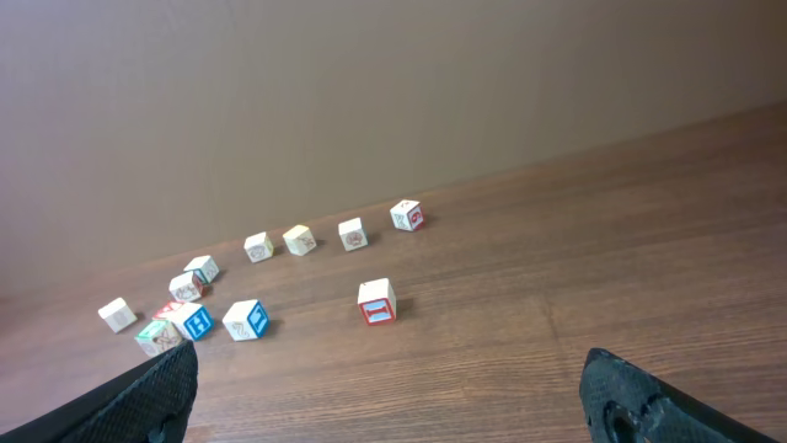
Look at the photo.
How far should I advance the hand so its fingertips are level with the cube at (247,320)? Estimated 25.7 centimetres.
The gripper needs to line up with the cube at (247,320); what side-to-side move does that take? From here, 14.8 centimetres left.
